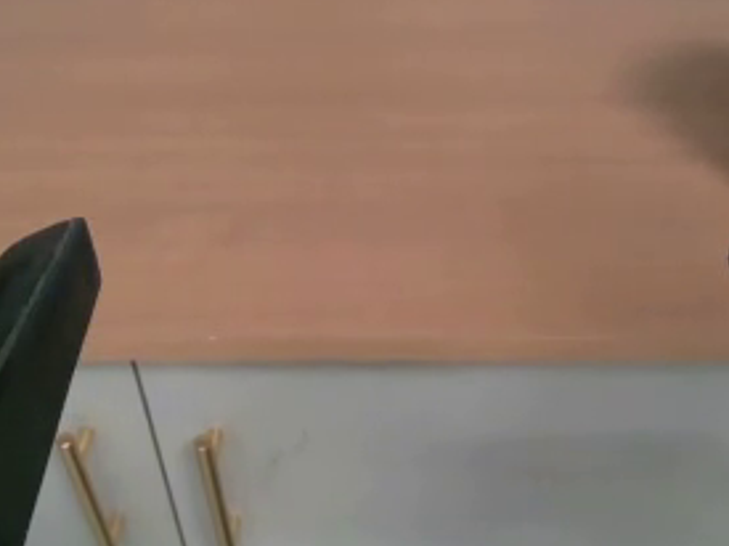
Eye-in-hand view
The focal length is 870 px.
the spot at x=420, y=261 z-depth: 495 mm
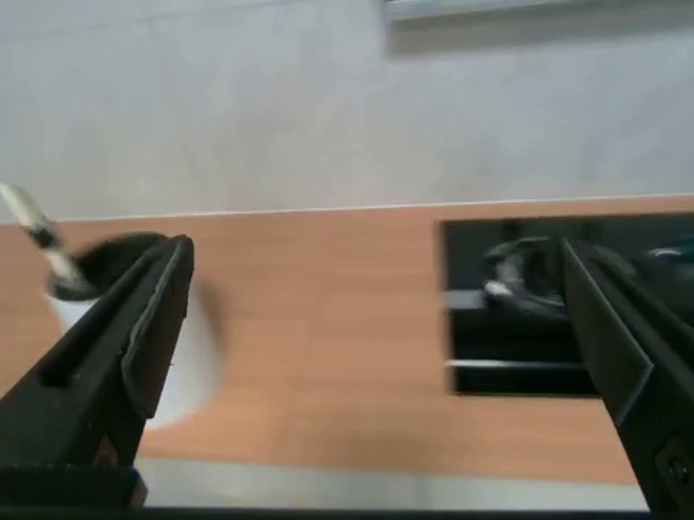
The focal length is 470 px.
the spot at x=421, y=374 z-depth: 595 mm
